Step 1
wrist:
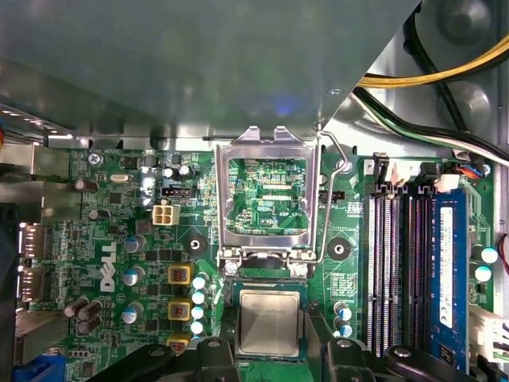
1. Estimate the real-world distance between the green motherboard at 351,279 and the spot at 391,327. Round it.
About 3 centimetres
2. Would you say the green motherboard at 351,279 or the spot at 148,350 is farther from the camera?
The green motherboard at 351,279
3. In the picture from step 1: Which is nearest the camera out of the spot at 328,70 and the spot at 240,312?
The spot at 328,70
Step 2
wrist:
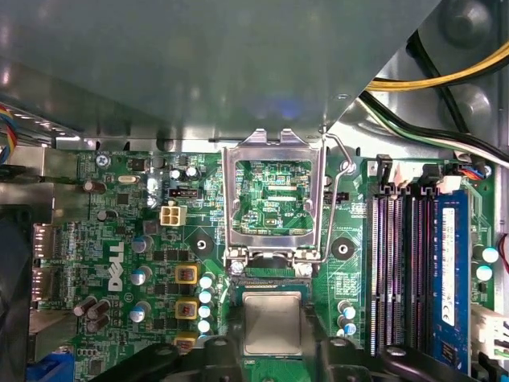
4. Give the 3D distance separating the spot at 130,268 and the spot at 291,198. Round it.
About 10 centimetres
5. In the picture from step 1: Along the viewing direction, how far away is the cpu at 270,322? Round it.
About 16 centimetres
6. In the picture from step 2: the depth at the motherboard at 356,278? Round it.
About 17 centimetres
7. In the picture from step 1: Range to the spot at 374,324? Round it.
About 16 centimetres
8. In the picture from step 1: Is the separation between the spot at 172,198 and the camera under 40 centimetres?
Yes
